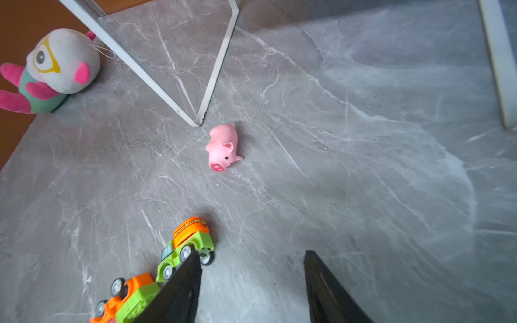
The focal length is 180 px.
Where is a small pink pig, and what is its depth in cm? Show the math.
Pixel: (221, 147)
Endpoints: (217, 126), (227, 166)
Size in pixels = sqrt((227 - 217)^2 + (166 - 126)^2) = 41 px
Actual size ≈ 4.1 cm
Distance from the camera = focal length * actual size / size in pixels = 180 * 4.1 / 41 = 18.0 cm
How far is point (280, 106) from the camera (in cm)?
20.5
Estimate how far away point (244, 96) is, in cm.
22.8
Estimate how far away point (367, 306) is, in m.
0.124
